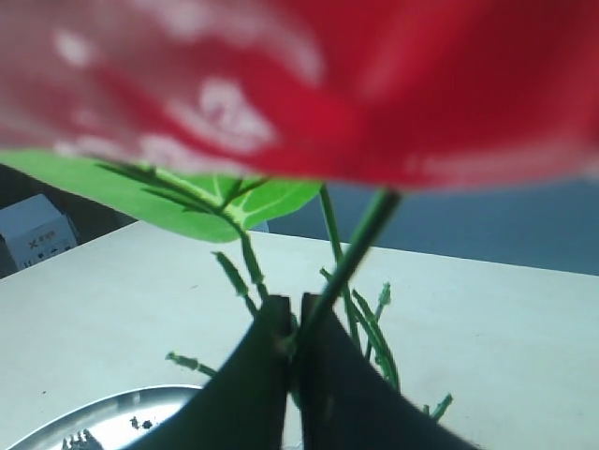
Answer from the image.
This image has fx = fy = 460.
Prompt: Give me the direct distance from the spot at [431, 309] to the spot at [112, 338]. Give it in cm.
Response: 38.4 cm

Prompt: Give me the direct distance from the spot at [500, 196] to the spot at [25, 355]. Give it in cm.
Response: 70.8 cm

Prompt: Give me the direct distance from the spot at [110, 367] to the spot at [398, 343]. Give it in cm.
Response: 31.6 cm

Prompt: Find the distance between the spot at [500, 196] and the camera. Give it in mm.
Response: 740 mm

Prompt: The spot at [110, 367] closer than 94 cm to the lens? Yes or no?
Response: yes

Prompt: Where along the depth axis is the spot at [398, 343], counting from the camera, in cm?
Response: 46.3 cm

